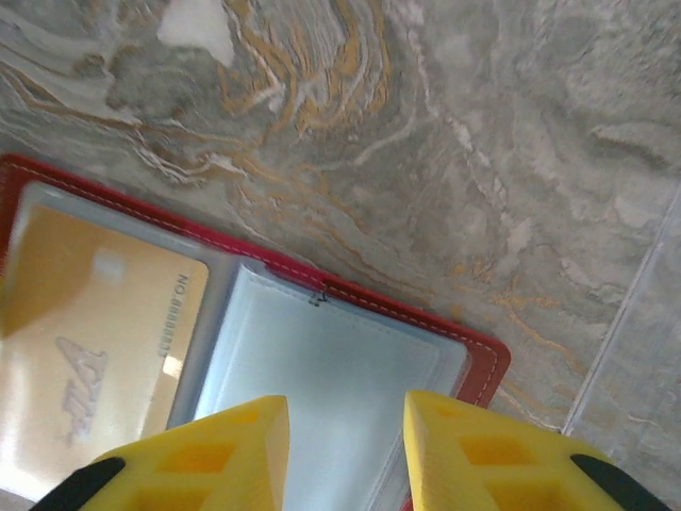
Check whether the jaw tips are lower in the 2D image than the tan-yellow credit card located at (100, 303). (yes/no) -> Yes.
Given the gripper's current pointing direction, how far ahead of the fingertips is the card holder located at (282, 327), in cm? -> Roughly 2.3 cm.
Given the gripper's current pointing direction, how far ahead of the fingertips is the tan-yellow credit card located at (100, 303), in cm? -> Roughly 2.9 cm.
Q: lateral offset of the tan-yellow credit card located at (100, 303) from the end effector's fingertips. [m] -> Left 0.068 m.
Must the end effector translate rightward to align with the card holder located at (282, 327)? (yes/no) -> No.
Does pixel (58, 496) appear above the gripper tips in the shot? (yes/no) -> No.
